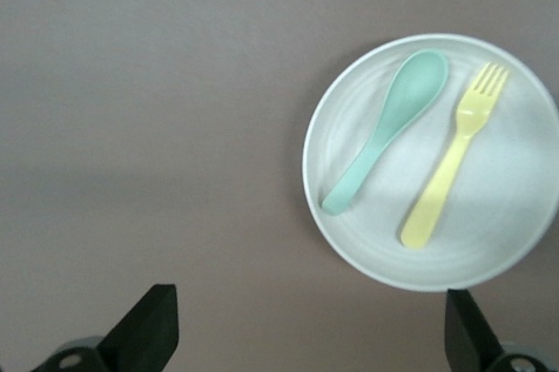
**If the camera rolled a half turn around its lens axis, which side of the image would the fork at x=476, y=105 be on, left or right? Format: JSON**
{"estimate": "left"}

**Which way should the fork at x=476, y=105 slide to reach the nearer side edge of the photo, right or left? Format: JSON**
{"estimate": "right"}

